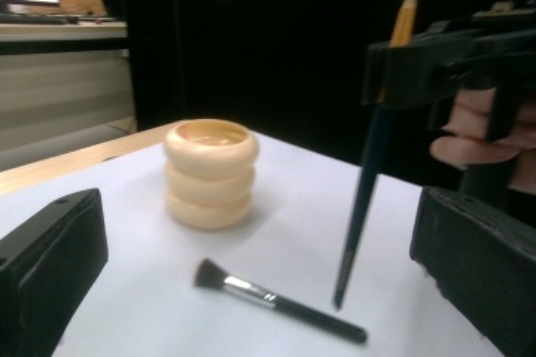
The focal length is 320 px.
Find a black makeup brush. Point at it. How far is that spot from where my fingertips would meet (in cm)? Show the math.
Where the fingertips would meet: at (255, 197), depth ≈ 11.2 cm
Black makeup brush: at (213, 278), depth ≈ 28.1 cm
Forward = object depth - fingertip depth = 28.1 - 11.2 = 16.9 cm
Right of the fingertips ≈ -2.1 cm
Down from the fingertips ≈ 8.1 cm
Straight-line distance = √(forward² + right² + down²) = √(16.9² + (-2.1)² + 8.1²) = 18.9 cm
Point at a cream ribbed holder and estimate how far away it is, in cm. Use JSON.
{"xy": [221, 185], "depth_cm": 32.8}
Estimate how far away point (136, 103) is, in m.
1.407
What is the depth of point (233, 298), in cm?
27.9
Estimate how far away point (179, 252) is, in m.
0.323
